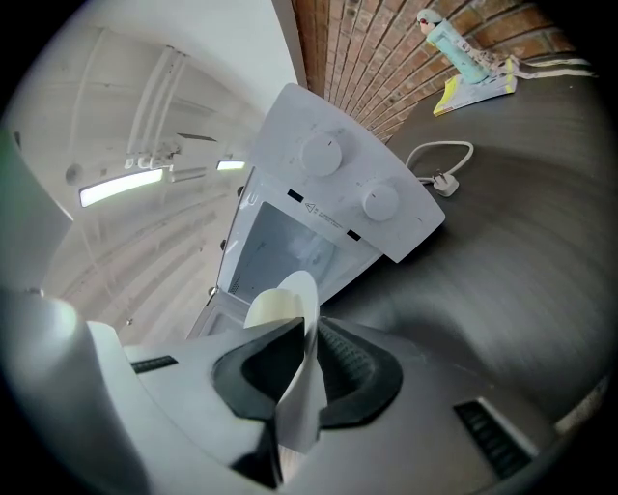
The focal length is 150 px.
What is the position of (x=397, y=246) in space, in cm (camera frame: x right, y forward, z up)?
(11.6, 18.2, 0.1)

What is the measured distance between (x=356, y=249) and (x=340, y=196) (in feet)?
0.349

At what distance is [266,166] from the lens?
14.3cm

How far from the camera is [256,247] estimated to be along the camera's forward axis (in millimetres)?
502

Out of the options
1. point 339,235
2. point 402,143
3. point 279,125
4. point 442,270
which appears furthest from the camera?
point 402,143

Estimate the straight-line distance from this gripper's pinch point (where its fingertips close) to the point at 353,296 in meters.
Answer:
0.191

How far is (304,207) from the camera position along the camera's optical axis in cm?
20.0

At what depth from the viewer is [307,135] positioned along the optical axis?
0.121 metres

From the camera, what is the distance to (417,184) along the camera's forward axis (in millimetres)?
134

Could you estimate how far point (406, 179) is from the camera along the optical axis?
13.3cm

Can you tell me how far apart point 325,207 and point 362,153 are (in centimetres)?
7.0

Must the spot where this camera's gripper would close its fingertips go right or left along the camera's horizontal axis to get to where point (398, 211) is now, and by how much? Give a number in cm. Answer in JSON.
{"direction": "right", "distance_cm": 10.9}

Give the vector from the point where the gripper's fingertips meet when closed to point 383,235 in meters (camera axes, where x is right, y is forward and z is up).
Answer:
(0.100, 0.070, 0.068)

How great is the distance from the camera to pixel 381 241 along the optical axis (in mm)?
182

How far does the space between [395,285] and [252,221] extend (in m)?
0.243

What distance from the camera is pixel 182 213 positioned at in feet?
9.889

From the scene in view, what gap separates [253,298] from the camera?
1.240ft

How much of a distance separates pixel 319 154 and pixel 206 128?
11.113ft

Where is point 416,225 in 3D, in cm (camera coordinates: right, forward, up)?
(13.4, 16.2, 2.7)

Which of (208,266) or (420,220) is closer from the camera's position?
(420,220)

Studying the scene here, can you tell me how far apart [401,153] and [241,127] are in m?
4.064

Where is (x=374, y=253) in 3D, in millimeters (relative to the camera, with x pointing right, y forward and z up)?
(104, 233, -12)

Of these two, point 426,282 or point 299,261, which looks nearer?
point 426,282

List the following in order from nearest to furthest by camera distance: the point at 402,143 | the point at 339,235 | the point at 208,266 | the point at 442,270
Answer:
1. the point at 442,270
2. the point at 339,235
3. the point at 402,143
4. the point at 208,266

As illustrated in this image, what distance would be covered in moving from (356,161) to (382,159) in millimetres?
27

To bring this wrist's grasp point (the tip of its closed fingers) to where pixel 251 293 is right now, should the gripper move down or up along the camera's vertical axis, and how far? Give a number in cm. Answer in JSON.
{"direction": "down", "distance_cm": 7.9}

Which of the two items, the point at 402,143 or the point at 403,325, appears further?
the point at 402,143
